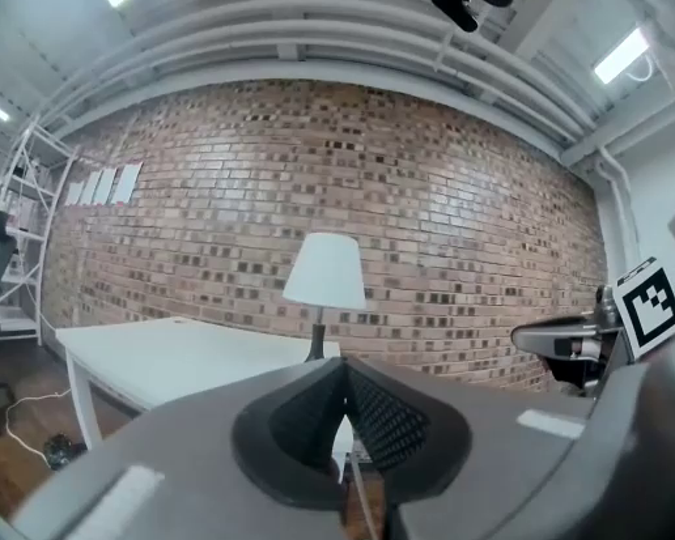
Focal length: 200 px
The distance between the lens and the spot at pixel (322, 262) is 44.5 centimeters.
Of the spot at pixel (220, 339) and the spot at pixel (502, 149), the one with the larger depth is the spot at pixel (502, 149).
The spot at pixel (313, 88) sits 102.0 centimeters from the camera.
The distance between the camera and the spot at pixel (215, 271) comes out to 86.8 centimeters.
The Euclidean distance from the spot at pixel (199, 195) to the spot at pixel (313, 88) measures 101.2 centimeters.
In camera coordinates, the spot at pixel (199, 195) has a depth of 89.9 centimeters.
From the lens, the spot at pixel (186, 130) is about 93.6 centimeters away.
